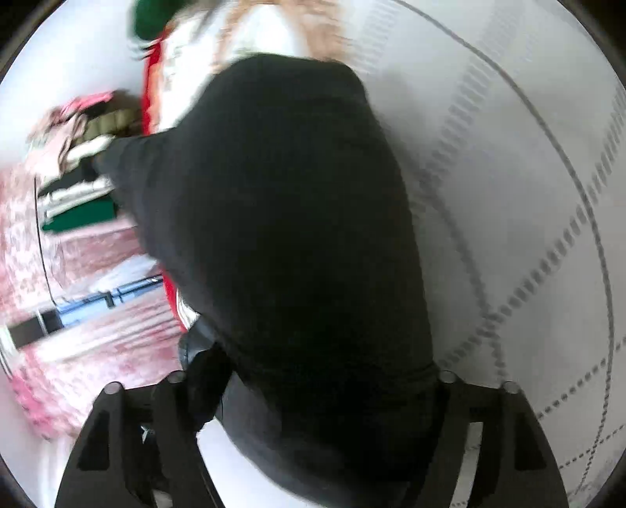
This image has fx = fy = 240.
how far away is point (198,361) from the camera in this shot
Answer: 9.1 centimeters
How far from the camera would you say point (371,305) is?
Answer: 7.6 centimeters
Distance of point (310,426) from the lens?
Answer: 7.8 centimeters
What's the depth of point (273,128) in this frame?
Answer: 7.0 centimeters
i need the depth for point (375,442)
Answer: 6.9 centimeters
More than 4 centimeters between the camera and point (381,432)?
Answer: yep
How far are point (381,432) and point (375,442) from each other?
Answer: 0.5 centimeters
